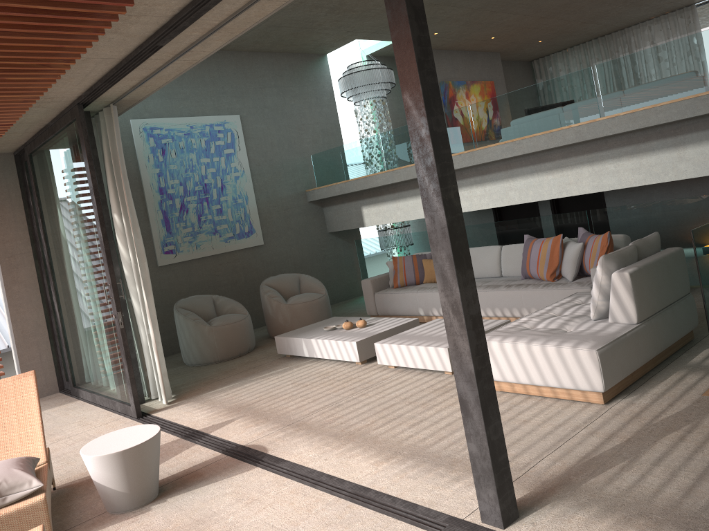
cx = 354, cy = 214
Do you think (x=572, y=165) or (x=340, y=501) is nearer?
(x=340, y=501)

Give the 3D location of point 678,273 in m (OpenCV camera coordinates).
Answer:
(2.48, 0.45, 4.68)

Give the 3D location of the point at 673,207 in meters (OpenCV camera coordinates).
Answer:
(3.46, -0.07, 6.65)

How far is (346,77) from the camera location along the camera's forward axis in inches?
414

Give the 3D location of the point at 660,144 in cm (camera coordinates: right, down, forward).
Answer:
(309, -70, 616)

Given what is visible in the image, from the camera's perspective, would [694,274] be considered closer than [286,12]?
Yes

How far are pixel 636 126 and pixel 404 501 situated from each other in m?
4.51

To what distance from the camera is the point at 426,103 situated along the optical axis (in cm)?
269

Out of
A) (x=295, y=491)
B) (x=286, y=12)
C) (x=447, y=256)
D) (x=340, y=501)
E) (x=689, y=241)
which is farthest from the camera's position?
(x=286, y=12)

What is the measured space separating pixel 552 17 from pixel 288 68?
4.97 metres

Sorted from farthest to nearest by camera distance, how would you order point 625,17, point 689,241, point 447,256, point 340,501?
point 625,17
point 689,241
point 340,501
point 447,256

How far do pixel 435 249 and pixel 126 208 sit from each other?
13.6 feet

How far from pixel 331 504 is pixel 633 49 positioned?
12.8 metres

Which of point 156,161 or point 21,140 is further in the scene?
point 156,161

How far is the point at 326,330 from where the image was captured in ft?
21.9

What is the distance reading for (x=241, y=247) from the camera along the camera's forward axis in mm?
9243

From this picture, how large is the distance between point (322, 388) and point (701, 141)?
14.1ft

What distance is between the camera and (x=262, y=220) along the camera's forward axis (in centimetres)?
958

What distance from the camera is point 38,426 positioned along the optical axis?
408cm

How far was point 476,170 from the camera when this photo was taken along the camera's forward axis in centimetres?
790

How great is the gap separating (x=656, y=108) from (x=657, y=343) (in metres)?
2.59

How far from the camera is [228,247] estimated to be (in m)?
9.11

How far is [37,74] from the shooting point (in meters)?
3.99
